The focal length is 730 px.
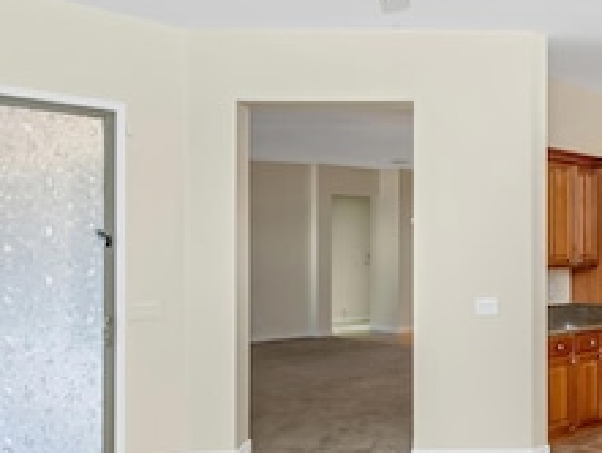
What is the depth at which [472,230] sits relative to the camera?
5.04 metres

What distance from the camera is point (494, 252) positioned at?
5.00 meters

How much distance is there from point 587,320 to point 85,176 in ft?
13.5

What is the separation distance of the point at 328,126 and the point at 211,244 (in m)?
4.34

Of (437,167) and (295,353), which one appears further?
(295,353)

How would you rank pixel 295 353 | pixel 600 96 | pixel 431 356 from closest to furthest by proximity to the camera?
pixel 431 356, pixel 600 96, pixel 295 353

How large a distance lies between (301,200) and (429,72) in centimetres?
780

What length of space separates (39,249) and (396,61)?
2624 mm

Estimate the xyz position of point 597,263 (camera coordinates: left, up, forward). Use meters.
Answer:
(-2.72, -0.33, 6.22)

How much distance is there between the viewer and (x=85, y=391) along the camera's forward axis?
500 cm

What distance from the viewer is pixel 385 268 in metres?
13.8

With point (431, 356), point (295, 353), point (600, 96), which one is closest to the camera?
point (431, 356)

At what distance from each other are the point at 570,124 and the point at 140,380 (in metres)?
4.28

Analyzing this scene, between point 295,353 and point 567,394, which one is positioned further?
point 295,353

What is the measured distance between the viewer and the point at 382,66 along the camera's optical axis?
525cm

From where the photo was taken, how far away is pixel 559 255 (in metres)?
5.85

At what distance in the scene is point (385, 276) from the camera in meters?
13.8

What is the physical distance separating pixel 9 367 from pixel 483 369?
3.00 metres

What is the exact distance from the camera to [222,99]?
5.39m

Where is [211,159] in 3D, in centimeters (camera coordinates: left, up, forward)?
(56, 44, 537)

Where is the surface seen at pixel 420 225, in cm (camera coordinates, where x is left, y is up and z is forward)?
(-88, 0, 511)

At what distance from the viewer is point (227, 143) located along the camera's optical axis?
5361 mm

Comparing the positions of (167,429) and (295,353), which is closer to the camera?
(167,429)
